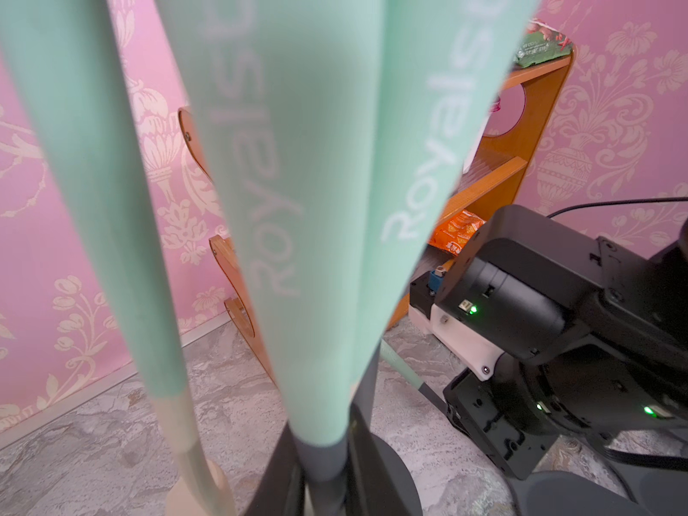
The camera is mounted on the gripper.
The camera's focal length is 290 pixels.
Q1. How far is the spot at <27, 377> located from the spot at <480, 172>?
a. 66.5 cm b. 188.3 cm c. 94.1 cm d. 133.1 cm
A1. a. 66.5 cm

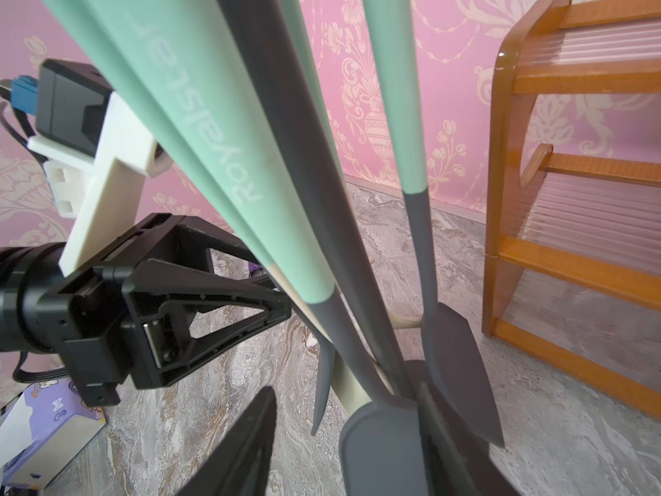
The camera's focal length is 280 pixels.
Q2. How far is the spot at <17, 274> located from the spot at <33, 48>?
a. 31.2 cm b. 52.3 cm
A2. b. 52.3 cm

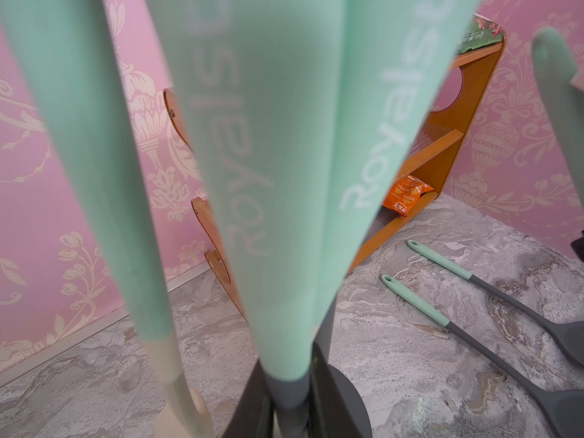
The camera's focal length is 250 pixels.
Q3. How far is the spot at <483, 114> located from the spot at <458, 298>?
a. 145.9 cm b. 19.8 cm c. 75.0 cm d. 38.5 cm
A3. d. 38.5 cm

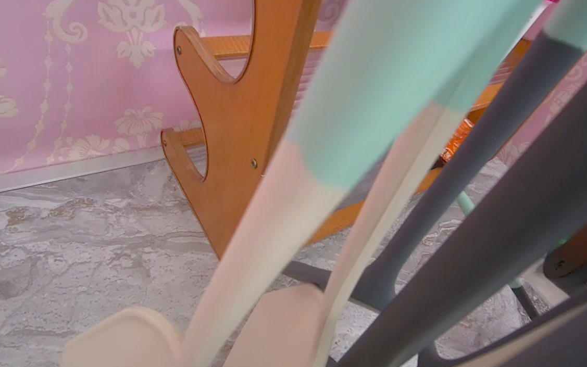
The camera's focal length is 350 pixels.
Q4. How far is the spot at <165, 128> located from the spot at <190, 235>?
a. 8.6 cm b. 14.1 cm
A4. b. 14.1 cm

